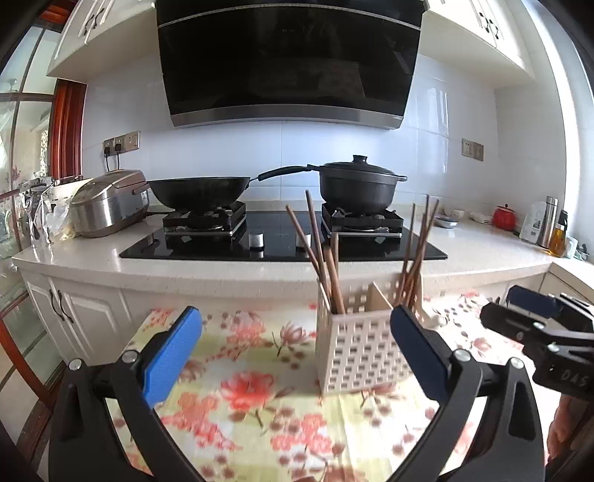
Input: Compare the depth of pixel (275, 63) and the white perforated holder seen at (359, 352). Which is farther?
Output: pixel (275, 63)
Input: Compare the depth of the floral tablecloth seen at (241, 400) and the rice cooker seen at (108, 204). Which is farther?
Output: rice cooker
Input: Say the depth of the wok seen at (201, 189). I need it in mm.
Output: 508
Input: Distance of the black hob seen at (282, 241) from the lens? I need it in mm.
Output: 547
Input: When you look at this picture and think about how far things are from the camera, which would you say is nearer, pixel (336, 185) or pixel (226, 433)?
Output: pixel (226, 433)
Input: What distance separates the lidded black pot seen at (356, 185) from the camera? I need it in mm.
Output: 550
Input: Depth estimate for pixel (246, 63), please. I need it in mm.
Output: 577
